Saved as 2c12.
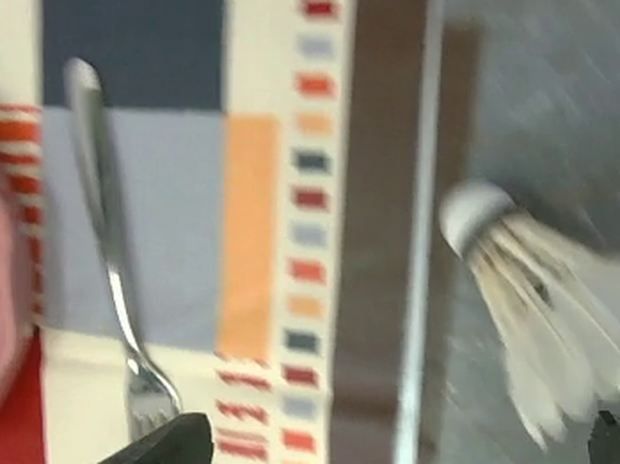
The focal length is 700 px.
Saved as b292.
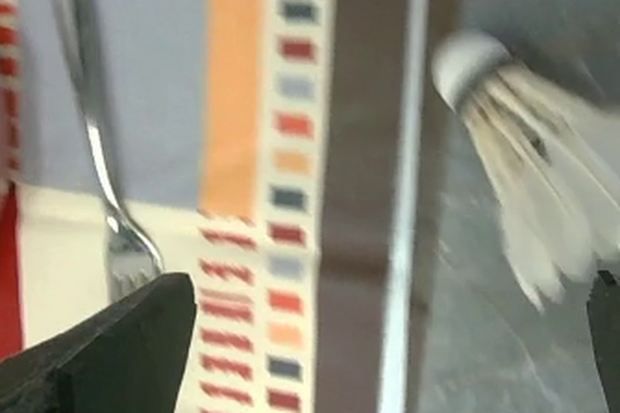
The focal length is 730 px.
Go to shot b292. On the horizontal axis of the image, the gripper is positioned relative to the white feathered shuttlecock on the left.
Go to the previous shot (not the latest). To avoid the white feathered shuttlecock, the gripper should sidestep left.
